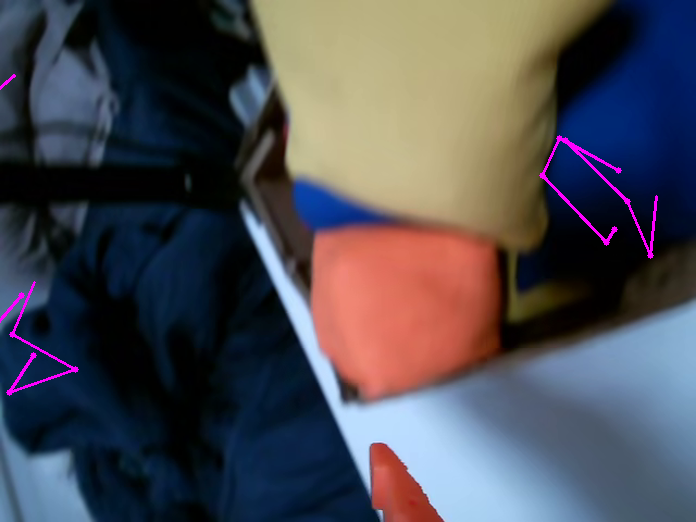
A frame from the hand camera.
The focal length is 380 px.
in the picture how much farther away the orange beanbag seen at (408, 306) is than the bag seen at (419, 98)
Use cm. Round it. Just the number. 3
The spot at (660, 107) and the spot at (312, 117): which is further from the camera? spot at (312, 117)
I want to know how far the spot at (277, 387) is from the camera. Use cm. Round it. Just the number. 37
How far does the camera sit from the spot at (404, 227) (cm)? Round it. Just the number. 13
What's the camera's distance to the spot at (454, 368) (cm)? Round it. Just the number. 12
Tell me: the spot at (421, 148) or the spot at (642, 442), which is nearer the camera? spot at (421, 148)
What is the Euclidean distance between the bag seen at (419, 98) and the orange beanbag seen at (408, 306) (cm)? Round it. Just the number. 6
